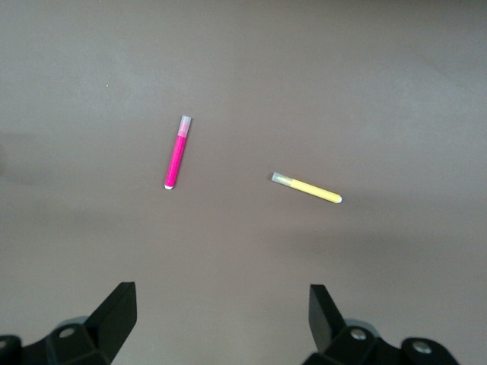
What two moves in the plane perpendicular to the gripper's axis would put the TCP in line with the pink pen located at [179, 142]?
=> Move the gripper 10.0 cm left and 9.0 cm up.
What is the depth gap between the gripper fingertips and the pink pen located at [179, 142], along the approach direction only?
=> Close to 36.2 cm.
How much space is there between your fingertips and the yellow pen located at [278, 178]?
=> It's 37.9 cm.
